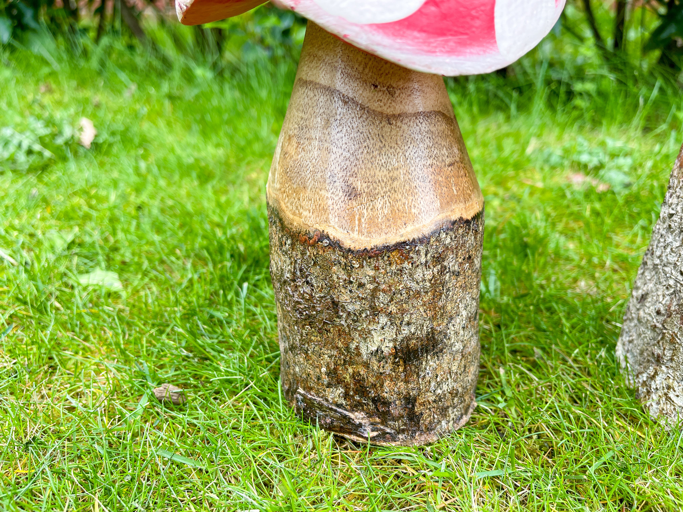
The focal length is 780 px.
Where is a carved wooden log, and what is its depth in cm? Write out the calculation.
Pixel: (373, 250)
Edges: (356, 49), (391, 441)
Size in pixels = √((391 − 356)² + (441 − 49)²) = 394 px
True size ≈ 22.5 cm
Depth = focal length × true size / size in pixels = 780 × 22.5 / 394 = 44.5 cm
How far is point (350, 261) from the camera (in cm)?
43.6
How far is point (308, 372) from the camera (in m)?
0.49
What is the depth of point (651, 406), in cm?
49.9
